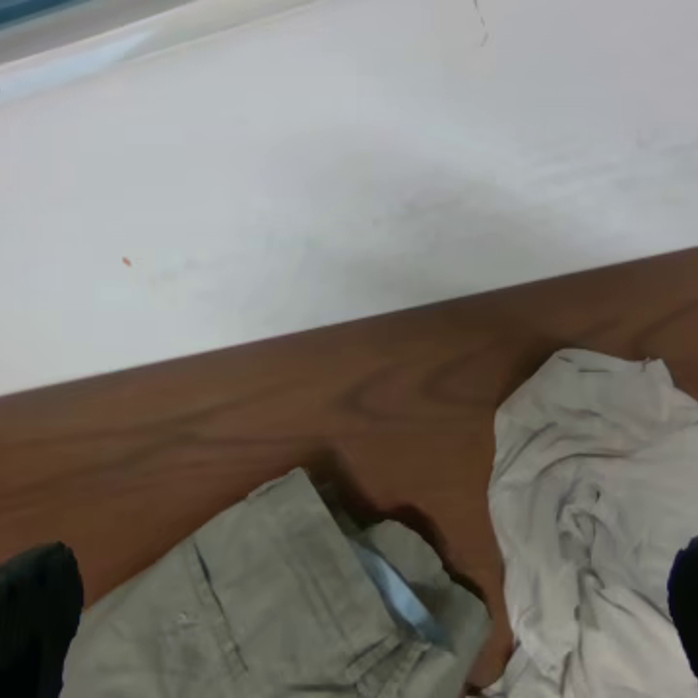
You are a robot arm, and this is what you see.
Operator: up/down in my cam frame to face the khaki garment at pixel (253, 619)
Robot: down
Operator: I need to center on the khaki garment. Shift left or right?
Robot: left
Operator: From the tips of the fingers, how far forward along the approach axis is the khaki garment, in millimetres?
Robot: 254
